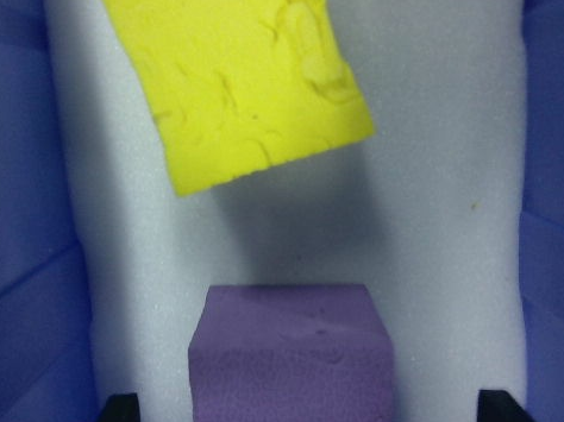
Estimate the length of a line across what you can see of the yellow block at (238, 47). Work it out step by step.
Physical size ≈ 5.0 cm
Endpoints: (140, 79), (328, 19)
Size in pixels = sqrt((328 - 140)^2 + (79 - 19)^2) = 197 px
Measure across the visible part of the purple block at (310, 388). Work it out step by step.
Physical size ≈ 5.8 cm
Endpoints: (192, 388), (394, 388)
Size in pixels = 394 - 192 = 202 px
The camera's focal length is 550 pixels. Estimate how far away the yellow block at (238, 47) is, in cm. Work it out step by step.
Depth = focal length * physical size / size in pixels = 550 * 5.0 / 197 = 14.0 cm
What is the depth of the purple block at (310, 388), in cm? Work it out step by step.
Depth = focal length * physical size / size in pixels = 550 * 5.8 / 202 = 15.8 cm
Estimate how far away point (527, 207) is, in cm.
20.2
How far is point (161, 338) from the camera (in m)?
0.22
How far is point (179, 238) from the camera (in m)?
0.21
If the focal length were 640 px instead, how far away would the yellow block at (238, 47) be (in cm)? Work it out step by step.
Depth = focal length * physical size / size in pixels = 640 * 5.0 / 197 = 16.2 cm
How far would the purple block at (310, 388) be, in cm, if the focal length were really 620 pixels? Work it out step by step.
Depth = focal length * physical size / size in pixels = 620 * 5.8 / 202 = 17.8 cm
